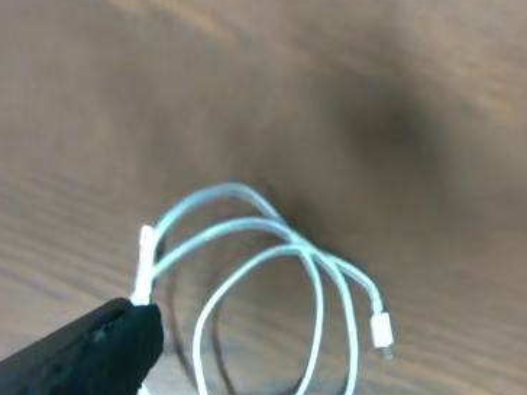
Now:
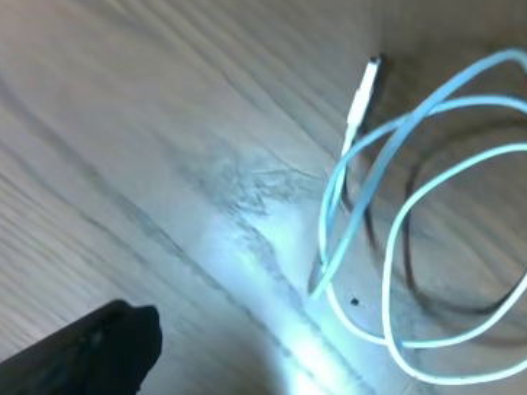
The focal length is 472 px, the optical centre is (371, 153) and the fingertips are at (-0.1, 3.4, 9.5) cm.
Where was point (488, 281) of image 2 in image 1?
[288, 364]
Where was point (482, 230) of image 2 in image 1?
[271, 326]
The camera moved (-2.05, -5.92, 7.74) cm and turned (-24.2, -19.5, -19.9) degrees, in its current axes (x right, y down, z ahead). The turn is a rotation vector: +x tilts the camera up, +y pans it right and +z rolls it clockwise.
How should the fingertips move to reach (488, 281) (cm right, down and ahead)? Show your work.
In image 1: (288, 364)
Lens distortion: small
Corrected for the turn = (288, 364) rotated by (24.2, 19.5, 19.9) degrees = (422, 143)
Shift in y = 143 - 281 = -138 px
Pixels from centre = 143 - 153 = -10 px
Depth = (focal length * move down - pixels from centre * move ahead) / shift = (472 * (-5.92) - (-10) * 7.74) / (-138) = (-2794.24 - (-77.4)) / (-138) = -2716.84 / (-138) = 19.7 cm
Right of the camera = (x - centre x) * depth / focal length = (488 - 371) * 19.7 / 472 = 4.9 cm
Down from the camera = (y - centre y) * depth / focal length = (281 - 153) * 19.7 / 472 = 5.3 cm
Offset = (right, down, depth) - fingertips = (4.9, 5.3, 19.7) - (-0.1, 3.4, 9.5) = (5.0, 1.9, 10.2) cm
Between the fingers? no
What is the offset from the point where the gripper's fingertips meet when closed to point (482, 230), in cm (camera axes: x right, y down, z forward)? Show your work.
In image 1: (271, 326)
Lens distortion: small
Corrected for the turn = (271, 326) rotated by (24.2, 19.5, 19.9) degrees = (418, 106)
Shift in y = 106 - 230 = -124 px
Pixels from centre = 106 - 153 = -47 px
Depth = (focal length * move down - pixels from centre * move ahead) / shift = (472 * (-5.92) - (-47) * 7.74) / (-124) = (-2794.24 - (-363.78)) / (-124) = -2430.46 / (-124) = 19.6 cm
Right of the camera = (x - centre x) * depth / focal length = (482 - 371) * 19.6 / 472 = 4.6 cm
Down from the camera = (y - centre y) * depth / focal length = (230 - 153) * 19.6 / 472 = 3.2 cm
Offset = (right, down, depth) - fingertips = (4.6, 3.2, 19.6) - (-0.1, 3.4, 9.5) = (4.7, -0.2, 10.1) cm
Between the fingers? no
